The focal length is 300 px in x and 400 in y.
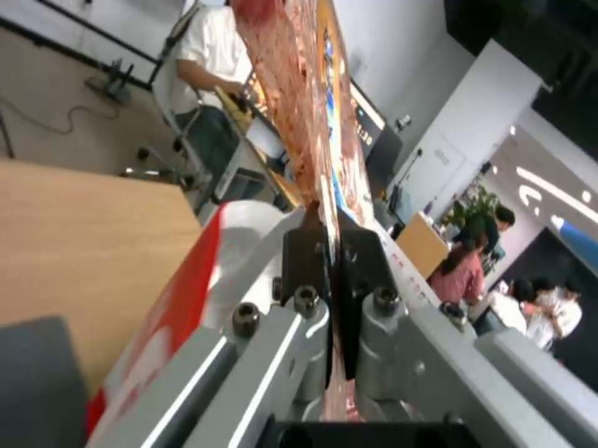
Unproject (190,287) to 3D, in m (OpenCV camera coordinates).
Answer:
(-0.069, 0.030, 0.189)

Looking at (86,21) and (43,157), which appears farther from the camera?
(86,21)

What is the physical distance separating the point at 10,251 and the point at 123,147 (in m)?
2.070

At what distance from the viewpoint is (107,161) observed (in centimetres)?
201.5

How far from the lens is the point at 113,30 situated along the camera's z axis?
8.251 ft

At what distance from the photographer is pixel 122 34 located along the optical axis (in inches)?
101.31

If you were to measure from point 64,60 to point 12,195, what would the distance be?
2.570 meters

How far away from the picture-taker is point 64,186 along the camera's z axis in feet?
1.778

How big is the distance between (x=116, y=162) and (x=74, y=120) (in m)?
0.351

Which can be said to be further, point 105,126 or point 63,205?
point 105,126

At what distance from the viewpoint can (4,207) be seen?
445 mm

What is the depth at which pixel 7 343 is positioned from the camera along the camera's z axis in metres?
0.347

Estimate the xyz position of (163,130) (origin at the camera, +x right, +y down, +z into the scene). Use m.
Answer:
(-1.244, -0.644, 2.745)

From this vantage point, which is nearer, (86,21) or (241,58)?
(241,58)

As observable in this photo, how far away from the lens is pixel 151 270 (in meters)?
0.560

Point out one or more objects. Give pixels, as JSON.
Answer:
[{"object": "tray", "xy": [299, 93]}]

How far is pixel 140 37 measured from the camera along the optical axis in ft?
8.790

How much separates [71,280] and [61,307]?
0.041m
